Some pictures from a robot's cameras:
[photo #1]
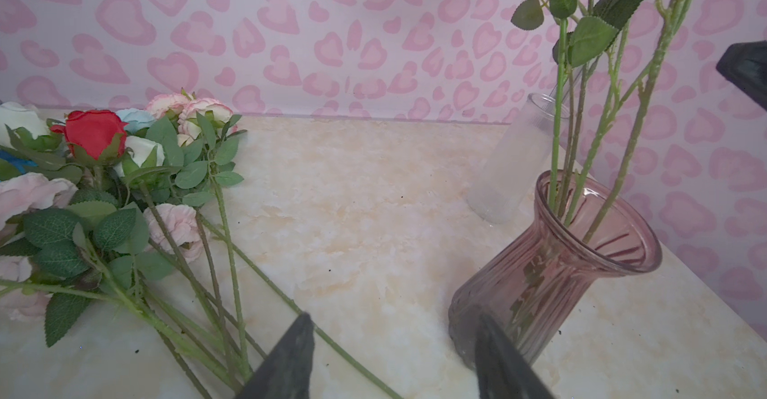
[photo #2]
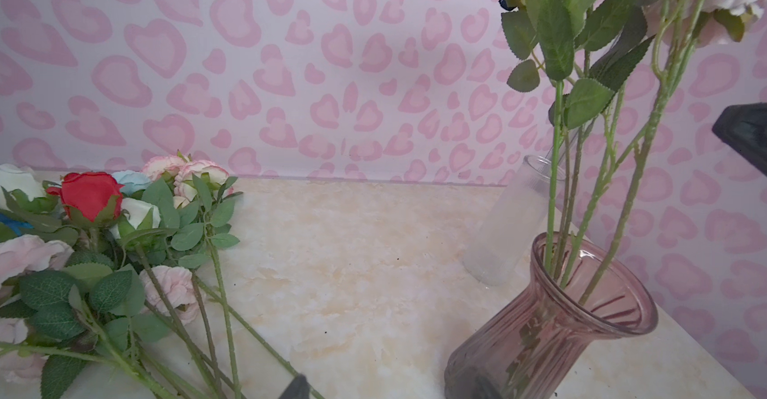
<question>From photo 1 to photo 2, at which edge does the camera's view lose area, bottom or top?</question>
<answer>bottom</answer>
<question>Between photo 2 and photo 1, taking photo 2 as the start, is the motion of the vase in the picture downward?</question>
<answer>no</answer>
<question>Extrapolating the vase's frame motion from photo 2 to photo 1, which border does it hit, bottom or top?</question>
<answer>top</answer>
